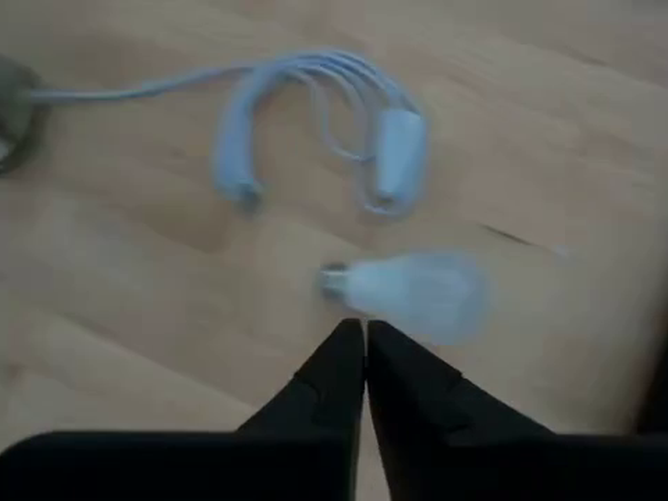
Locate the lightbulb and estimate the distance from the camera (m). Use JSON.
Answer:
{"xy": [411, 291], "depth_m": 0.312}

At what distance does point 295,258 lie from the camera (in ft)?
1.056

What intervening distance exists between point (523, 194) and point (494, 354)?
0.110 metres

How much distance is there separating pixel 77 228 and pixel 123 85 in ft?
0.382

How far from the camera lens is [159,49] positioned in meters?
0.346

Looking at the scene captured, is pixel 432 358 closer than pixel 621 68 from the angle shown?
Yes

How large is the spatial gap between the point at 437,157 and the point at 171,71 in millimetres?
211

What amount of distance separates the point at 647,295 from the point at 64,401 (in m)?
0.415

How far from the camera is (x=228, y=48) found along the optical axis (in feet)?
1.115

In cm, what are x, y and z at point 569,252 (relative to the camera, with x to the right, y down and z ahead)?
(15.7, 0.1, 30.4)

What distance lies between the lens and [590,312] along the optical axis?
0.983ft

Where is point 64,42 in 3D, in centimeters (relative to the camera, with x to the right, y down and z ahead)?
(-21.6, -16.7, 35.4)

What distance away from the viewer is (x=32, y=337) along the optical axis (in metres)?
0.336

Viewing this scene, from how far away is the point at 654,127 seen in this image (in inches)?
12.00

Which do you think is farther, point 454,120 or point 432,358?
point 454,120

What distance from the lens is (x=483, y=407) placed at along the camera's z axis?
2.55 inches

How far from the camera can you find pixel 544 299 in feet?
0.994

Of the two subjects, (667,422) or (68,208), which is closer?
(667,422)
